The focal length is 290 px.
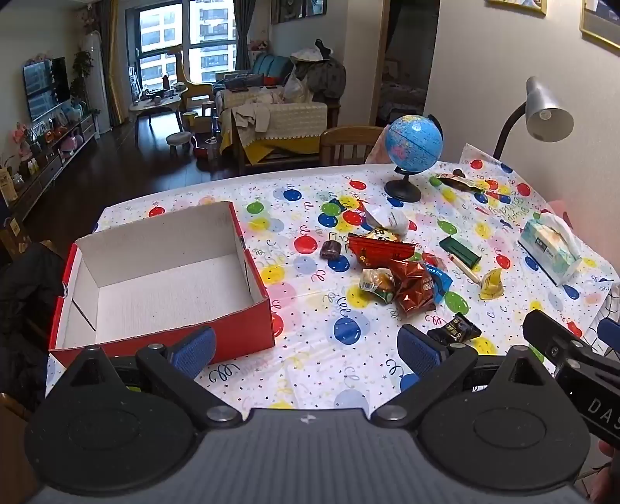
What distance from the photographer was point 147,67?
3.461 metres

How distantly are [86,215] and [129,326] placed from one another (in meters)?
2.161

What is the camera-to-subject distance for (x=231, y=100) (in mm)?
2285

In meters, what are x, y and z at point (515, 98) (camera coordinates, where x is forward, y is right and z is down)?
(0.739, 0.765, -0.589)

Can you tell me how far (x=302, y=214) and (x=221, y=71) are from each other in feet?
15.472

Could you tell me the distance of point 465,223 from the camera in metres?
0.626

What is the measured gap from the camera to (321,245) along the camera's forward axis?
54.2 cm

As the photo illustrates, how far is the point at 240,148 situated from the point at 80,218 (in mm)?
1444

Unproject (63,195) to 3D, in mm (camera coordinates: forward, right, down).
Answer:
(2059, -2405, -620)

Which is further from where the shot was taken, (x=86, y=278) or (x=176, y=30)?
(x=176, y=30)

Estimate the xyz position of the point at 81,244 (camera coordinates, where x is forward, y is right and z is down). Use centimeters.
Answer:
(36.4, -36.4, -2.3)

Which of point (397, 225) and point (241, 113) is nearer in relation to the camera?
point (397, 225)

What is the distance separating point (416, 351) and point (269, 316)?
0.761 ft

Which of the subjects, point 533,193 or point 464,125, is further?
point 464,125

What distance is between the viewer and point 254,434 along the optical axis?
5.3cm

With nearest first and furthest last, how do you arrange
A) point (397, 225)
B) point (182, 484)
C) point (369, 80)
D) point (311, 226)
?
point (182, 484), point (397, 225), point (311, 226), point (369, 80)

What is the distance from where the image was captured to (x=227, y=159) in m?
2.367

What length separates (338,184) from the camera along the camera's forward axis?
716 millimetres

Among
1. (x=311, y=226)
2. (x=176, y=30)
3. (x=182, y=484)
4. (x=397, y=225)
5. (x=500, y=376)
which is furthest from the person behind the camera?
(x=176, y=30)

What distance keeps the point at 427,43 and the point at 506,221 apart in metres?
4.145

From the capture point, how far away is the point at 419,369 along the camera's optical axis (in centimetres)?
11.1

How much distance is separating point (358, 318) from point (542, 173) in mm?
898

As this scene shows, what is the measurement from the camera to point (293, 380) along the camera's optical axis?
0.345 metres
